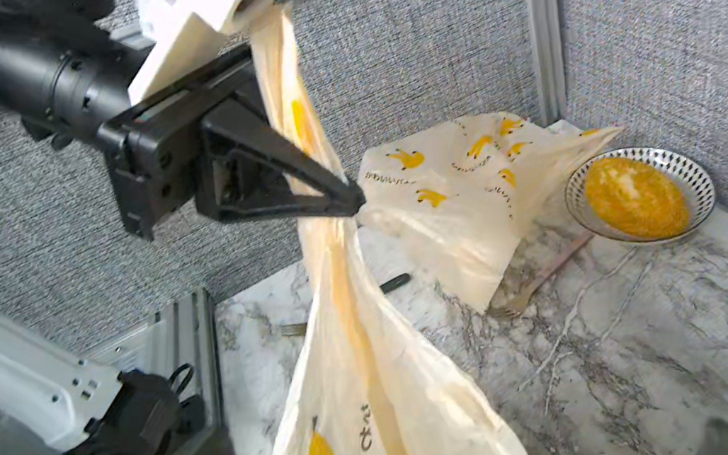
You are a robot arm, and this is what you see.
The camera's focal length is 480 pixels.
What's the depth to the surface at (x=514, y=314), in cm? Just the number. 61.8
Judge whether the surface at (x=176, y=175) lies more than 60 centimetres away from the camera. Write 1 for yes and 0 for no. 0
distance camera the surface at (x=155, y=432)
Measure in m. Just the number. 0.561
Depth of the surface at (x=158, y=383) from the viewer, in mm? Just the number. 573
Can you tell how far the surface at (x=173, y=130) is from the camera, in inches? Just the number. 9.3
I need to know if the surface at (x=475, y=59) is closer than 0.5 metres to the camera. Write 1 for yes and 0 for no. 0
